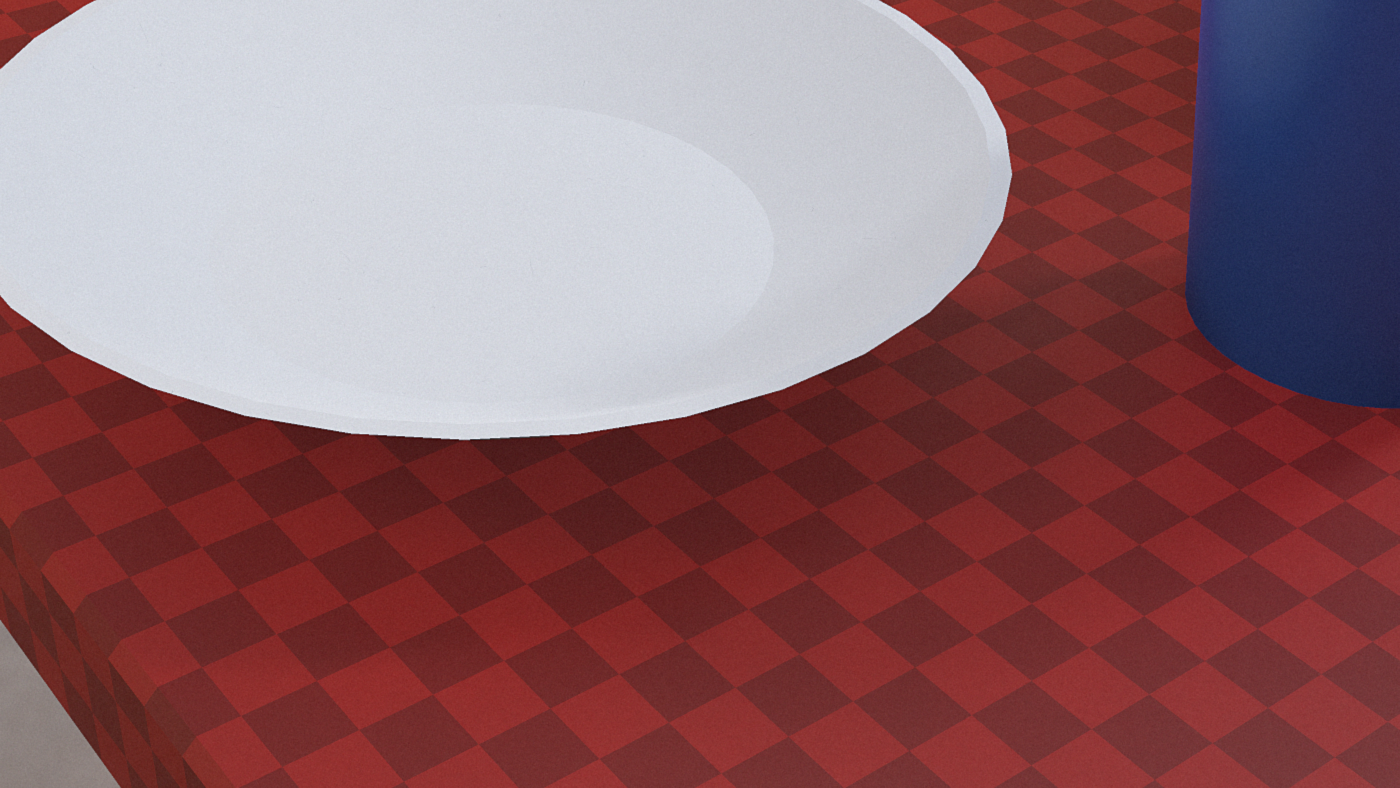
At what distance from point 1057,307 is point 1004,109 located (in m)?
0.063

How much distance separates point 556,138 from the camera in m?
0.343

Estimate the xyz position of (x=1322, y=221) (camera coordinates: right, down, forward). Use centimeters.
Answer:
(8.4, -2.3, 27.9)

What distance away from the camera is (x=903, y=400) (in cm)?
29.4

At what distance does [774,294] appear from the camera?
1.000ft

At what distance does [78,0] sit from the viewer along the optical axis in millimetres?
388

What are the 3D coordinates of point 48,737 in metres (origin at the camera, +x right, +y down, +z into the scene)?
(-0.399, 0.210, 1.268)

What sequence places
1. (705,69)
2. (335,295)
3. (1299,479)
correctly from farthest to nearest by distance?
(705,69)
(335,295)
(1299,479)

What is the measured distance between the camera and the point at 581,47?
35.7 cm

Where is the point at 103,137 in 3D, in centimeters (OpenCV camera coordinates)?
(-9.1, -3.9, 31.7)

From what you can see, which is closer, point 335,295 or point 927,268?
point 927,268

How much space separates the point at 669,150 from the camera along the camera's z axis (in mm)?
341

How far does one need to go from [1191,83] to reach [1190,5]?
0.109 ft

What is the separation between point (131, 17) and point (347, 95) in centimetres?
3.7

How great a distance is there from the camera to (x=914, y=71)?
330mm

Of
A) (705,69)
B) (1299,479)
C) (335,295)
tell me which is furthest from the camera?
(705,69)

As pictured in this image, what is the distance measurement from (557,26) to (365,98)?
3.6 cm

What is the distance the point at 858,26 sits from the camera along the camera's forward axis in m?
0.341

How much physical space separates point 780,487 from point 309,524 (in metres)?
0.062

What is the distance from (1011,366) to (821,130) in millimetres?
56

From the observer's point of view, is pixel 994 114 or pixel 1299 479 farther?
pixel 994 114

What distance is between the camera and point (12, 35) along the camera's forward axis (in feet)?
1.231
